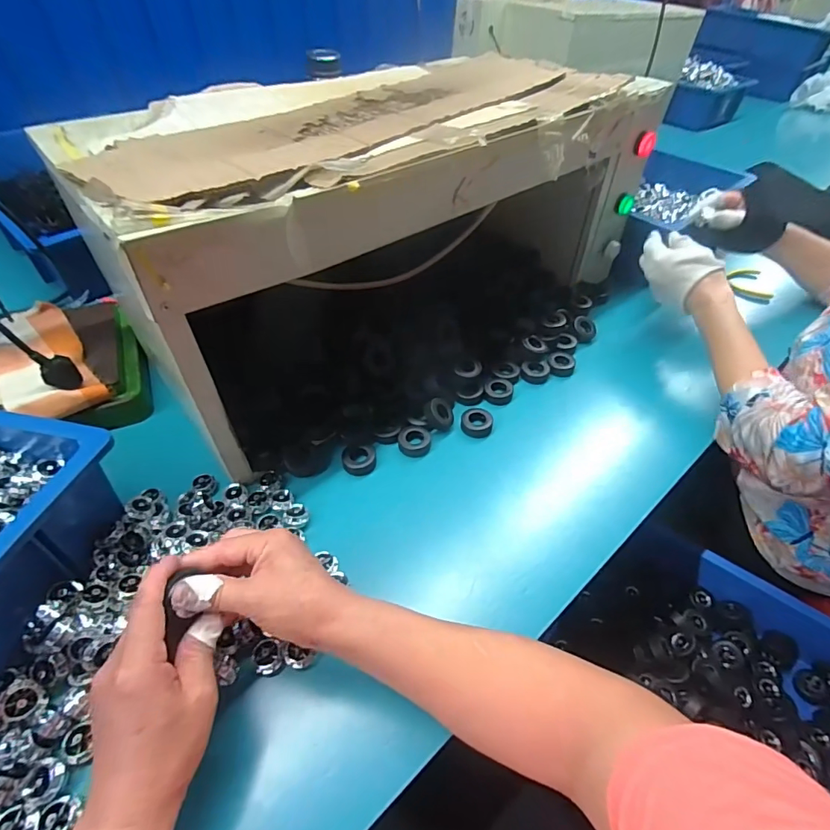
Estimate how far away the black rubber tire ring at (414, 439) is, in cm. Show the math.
Edges: (397, 441), (431, 441)
Physical size ~ 3.9 cm
Apparent size = 431 - 397 = 34 px
Focal length ~ 460 px
Distance = focal length * physical size / apparent size = 460 * 3.9 / 34 = 52.8 cm
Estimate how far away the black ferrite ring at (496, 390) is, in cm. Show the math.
Edges: (483, 391), (513, 391)
Physical size ~ 3.8 cm
Apparent size = 513 - 483 = 30 px
Distance = focal length * physical size / apparent size = 460 * 3.8 / 30 = 58.3 cm
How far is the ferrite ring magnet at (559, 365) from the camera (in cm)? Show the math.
Edges: (547, 362), (575, 362)
Physical size ~ 3.8 cm
Apparent size = 575 - 547 = 28 px
Distance = focal length * physical size / apparent size = 460 * 3.8 / 28 = 62.4 cm
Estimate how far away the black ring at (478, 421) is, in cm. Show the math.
Edges: (460, 423), (493, 423)
Physical size ~ 3.9 cm
Apparent size = 493 - 460 = 33 px
Distance = focal length * physical size / apparent size = 460 * 3.9 / 33 = 54.4 cm
